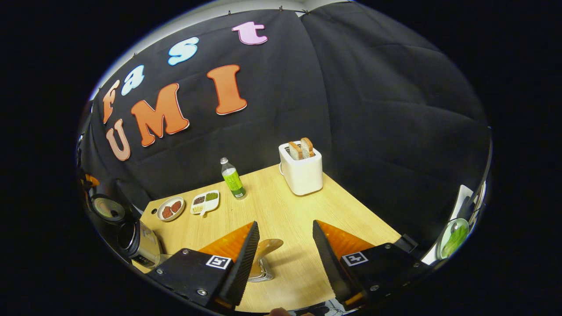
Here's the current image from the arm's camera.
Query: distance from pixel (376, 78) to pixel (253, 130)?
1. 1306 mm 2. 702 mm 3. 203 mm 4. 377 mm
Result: 2
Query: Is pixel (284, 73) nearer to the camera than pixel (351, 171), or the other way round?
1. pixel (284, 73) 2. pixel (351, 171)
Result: 1
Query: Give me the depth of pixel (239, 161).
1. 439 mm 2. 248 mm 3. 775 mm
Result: 3
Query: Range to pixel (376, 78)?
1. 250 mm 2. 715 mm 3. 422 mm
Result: 3
